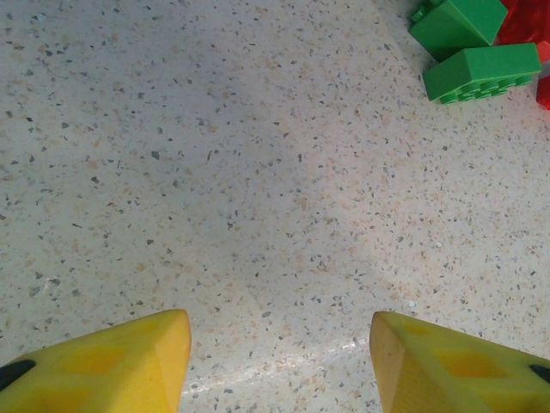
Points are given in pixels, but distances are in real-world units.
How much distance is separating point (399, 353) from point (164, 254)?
11.1 cm

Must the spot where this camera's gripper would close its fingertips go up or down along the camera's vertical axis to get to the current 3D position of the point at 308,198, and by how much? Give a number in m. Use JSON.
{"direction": "up", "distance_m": 0.038}

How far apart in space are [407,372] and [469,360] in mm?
13

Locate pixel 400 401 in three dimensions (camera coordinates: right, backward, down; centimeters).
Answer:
(2.7, -7.1, 4.2)

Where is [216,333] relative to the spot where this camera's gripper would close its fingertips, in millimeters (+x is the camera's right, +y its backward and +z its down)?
(-29, -62, 25)

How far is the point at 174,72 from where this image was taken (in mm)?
161

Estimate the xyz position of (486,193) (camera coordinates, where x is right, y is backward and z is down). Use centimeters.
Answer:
(14.3, -22.4, -0.9)

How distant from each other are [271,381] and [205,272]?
6.3 centimetres

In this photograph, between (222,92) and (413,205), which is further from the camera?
(413,205)

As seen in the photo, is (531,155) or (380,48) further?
(531,155)

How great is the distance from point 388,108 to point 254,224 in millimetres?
110

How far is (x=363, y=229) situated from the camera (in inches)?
7.41

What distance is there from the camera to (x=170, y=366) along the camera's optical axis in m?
0.079

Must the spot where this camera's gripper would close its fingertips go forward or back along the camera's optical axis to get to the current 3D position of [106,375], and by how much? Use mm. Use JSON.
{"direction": "back", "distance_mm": 34}

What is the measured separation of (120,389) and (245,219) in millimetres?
113

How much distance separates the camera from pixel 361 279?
0.184 m

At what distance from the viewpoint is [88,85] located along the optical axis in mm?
148

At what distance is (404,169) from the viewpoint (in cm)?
20.2

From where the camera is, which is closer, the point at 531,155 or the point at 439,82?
the point at 439,82

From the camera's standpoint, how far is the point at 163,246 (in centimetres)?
15.1

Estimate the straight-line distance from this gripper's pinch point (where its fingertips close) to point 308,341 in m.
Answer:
0.086

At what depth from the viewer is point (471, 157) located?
223 millimetres

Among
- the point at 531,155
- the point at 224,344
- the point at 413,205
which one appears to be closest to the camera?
the point at 224,344

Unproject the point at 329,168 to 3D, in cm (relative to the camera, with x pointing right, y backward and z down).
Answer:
(3.0, -18.5, -2.1)

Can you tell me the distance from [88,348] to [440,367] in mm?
71

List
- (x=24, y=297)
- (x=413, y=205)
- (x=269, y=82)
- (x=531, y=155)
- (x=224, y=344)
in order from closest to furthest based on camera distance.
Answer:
(x=24, y=297) < (x=224, y=344) < (x=269, y=82) < (x=413, y=205) < (x=531, y=155)

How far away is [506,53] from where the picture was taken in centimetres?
19.8
